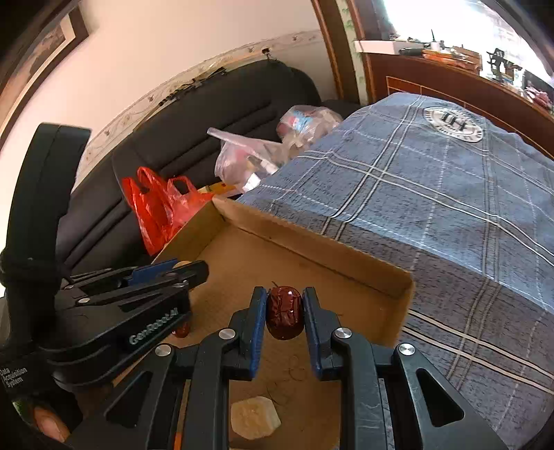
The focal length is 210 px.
Please determine how far apart point (120, 169) and point (421, 131) are. In cm, please.
105.4 centimeters

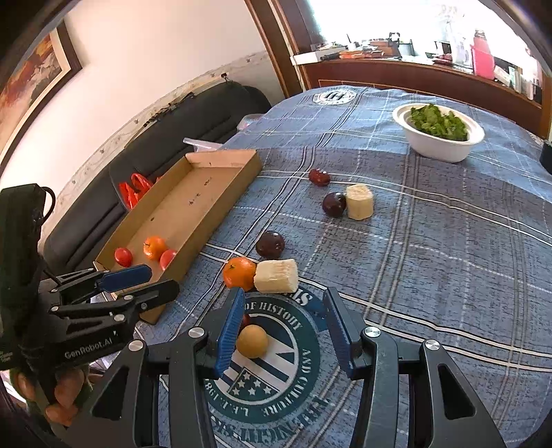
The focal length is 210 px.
Please determine how far apart point (264, 131) and point (264, 263) are. In cm, please.
37.8 centimeters

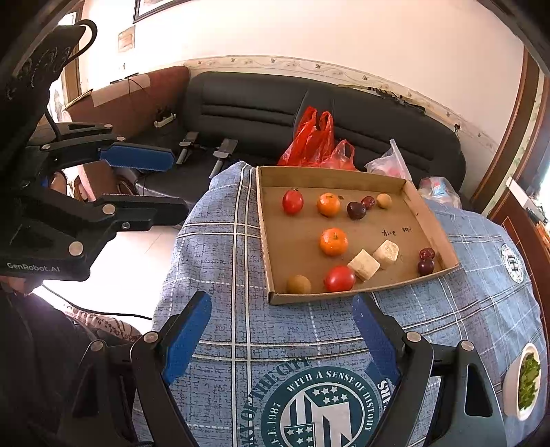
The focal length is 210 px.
Please determine how far apart point (348, 175) and point (234, 174) are. In cm, please.
19.7 centimeters

